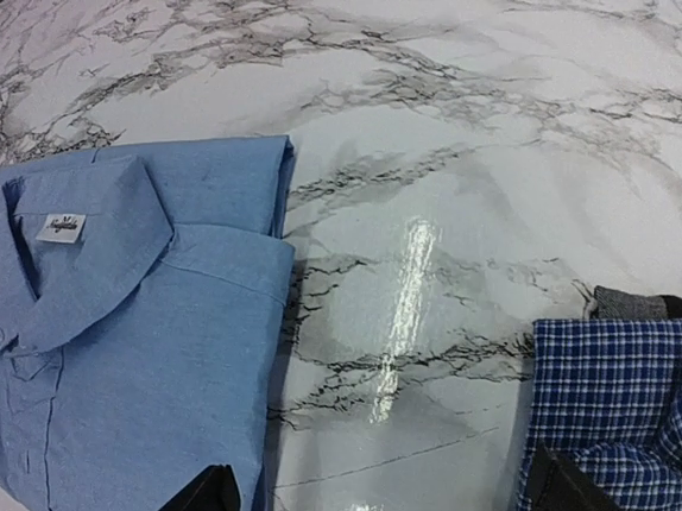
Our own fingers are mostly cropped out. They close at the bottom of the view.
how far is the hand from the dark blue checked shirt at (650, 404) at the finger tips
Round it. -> ~11 centimetres
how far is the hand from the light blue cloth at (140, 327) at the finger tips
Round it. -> ~14 centimetres
